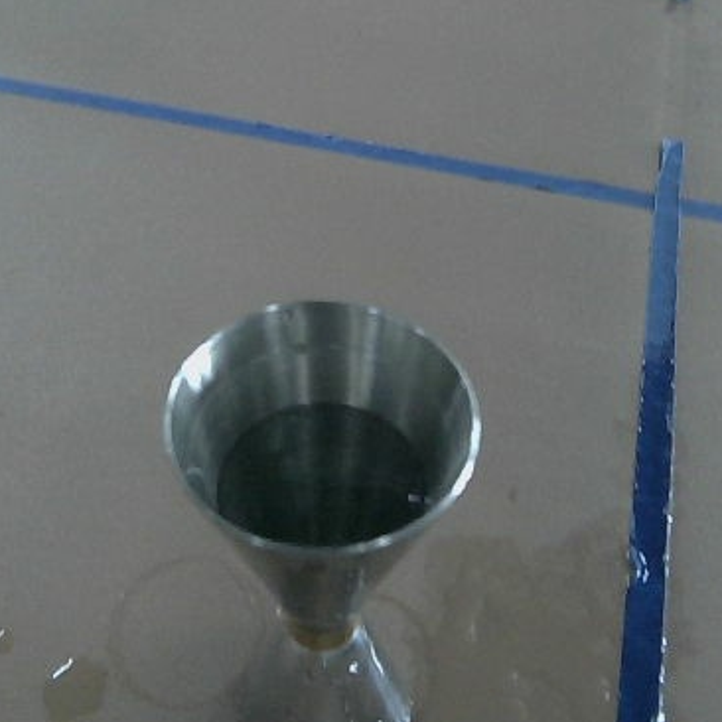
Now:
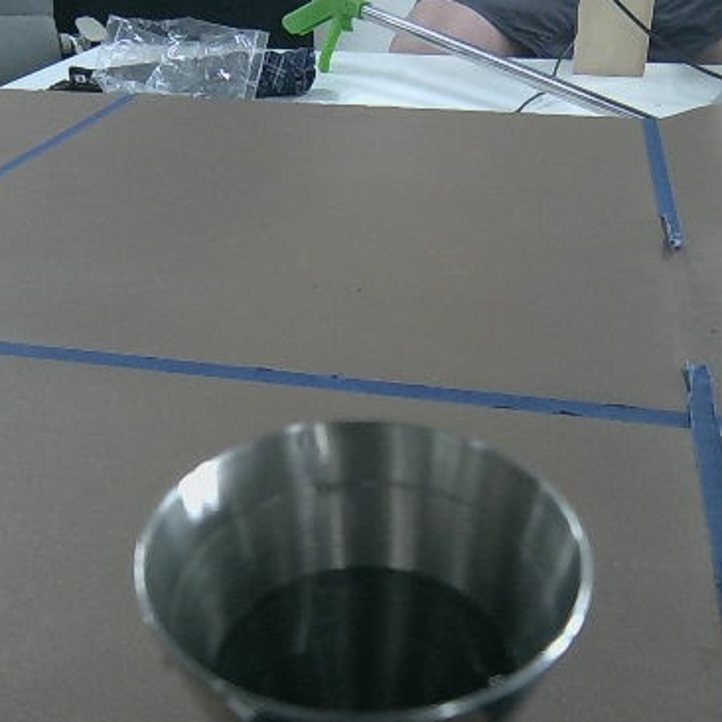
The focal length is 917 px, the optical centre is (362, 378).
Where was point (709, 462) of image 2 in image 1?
[662, 247]
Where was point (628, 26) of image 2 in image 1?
out of view
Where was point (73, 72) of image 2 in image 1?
out of view
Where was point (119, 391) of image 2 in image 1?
[126, 142]
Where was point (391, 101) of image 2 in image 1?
out of view
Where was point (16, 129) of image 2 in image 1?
out of view
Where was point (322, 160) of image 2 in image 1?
out of view
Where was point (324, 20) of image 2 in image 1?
out of view
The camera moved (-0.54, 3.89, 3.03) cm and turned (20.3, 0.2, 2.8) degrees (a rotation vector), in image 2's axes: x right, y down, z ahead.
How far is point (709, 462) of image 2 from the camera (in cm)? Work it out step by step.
Match in image 1: (662, 247)
Lens distortion: small
Without the rotation = (662, 247) rotated by (-20.3, -0.2, -2.8) degrees = (663, 561)
Shift in y = 561 - 462 = 99 px
Pixels from centre = 561 - 378 = 183 px
Depth = (focal length * move down - pixels from centre * move ahead) / shift = (917 * 3.89 - 183 * 3.03) / 99 = (3567.13 - 554.49) / 99 = 3012.64 / 99 = 30.4 cm
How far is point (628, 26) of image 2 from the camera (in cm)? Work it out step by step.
Match in image 1: out of view, so can't triangulate
Depth ~ 117.5 cm
